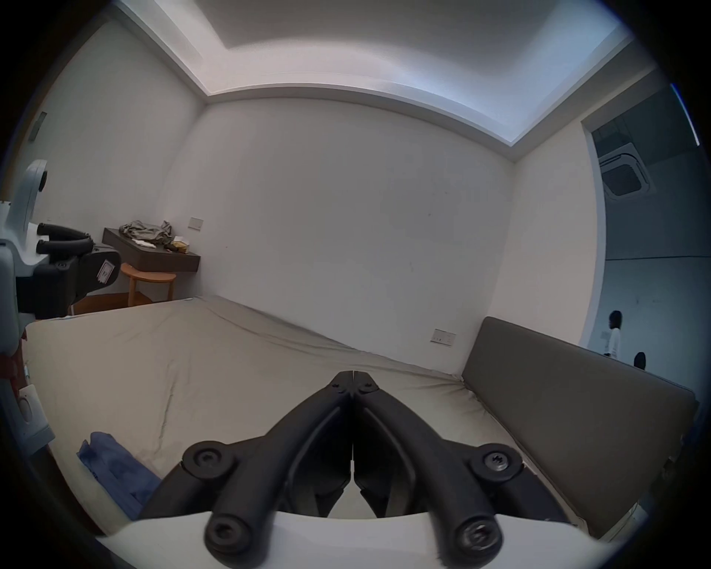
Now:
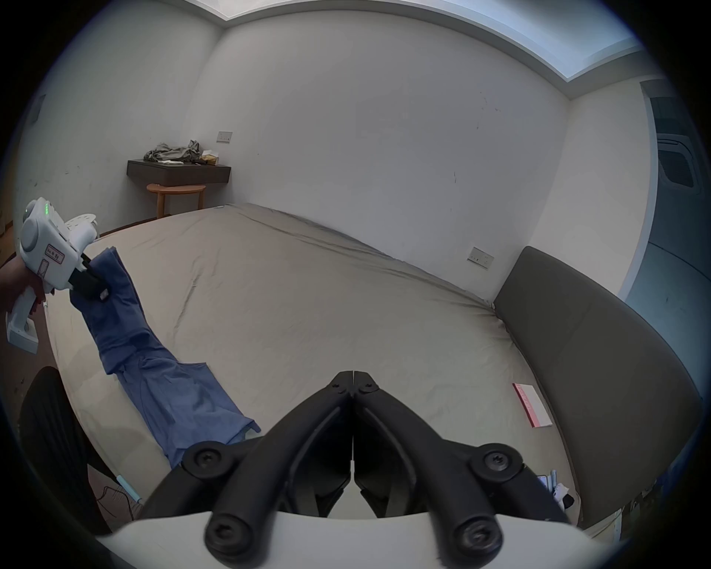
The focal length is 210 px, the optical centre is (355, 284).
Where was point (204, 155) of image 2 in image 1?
[176, 241]
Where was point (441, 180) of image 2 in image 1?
[398, 271]
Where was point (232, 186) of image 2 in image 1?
[201, 276]
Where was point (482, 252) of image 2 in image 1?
[444, 331]
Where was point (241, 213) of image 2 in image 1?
[209, 308]
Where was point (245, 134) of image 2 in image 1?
[214, 224]
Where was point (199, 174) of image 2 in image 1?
[170, 261]
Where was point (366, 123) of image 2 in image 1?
[326, 220]
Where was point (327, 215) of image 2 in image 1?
[293, 312]
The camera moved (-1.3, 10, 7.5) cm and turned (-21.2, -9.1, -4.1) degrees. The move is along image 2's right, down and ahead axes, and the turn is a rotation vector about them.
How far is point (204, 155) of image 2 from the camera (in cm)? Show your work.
Match in image 1: (176, 241)
Lens distortion: too large to triangulate
Depth ≈ 114.7 cm
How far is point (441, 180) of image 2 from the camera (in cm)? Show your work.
Match in image 1: (398, 271)
Lens distortion: too large to triangulate
Depth ≈ 113.1 cm
